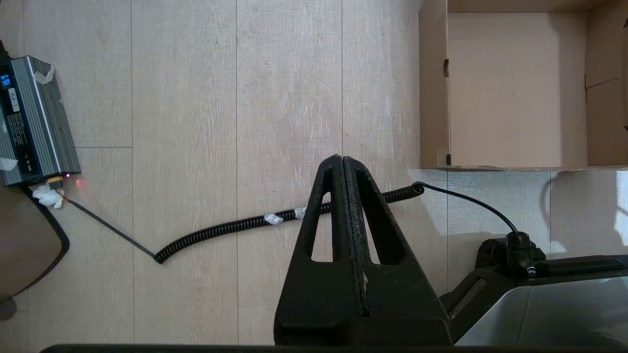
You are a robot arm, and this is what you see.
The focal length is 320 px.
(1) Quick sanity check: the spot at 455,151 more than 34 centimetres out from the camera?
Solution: yes
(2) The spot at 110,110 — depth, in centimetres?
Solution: 61.5 centimetres
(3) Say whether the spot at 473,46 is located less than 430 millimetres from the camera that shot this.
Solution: no
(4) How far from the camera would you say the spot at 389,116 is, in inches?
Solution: 24.4 inches
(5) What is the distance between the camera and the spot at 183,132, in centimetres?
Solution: 61.7 centimetres
